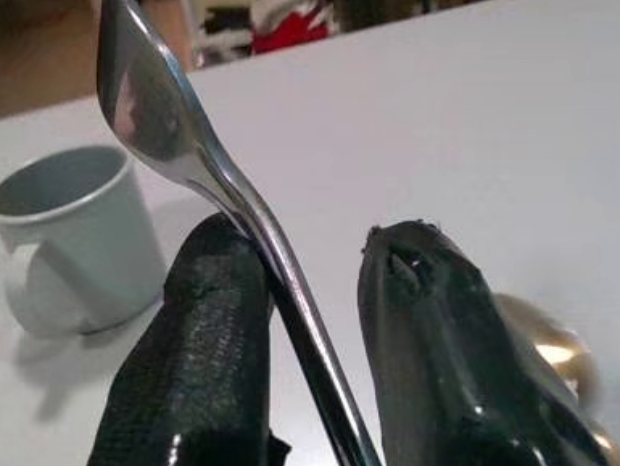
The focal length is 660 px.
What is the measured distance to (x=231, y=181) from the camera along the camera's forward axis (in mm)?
95

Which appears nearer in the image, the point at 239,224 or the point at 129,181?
the point at 239,224

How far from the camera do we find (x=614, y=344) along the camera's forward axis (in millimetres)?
287

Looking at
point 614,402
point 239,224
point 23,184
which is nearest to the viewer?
point 239,224

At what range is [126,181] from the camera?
328 mm

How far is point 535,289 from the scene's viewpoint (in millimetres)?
321

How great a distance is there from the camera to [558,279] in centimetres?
32.4

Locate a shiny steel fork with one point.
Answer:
(177, 137)

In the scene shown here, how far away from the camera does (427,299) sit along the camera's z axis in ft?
0.24

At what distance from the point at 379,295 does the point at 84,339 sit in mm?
298

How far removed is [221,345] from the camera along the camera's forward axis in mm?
66

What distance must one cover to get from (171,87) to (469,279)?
0.05m

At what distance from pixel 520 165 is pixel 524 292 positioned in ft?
0.40

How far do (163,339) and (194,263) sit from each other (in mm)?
12

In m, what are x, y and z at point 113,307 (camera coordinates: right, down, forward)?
(-0.103, 0.039, 0.341)

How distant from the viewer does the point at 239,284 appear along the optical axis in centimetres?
7.4

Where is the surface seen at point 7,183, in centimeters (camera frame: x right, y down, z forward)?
(-16.5, -2.7, 34.5)
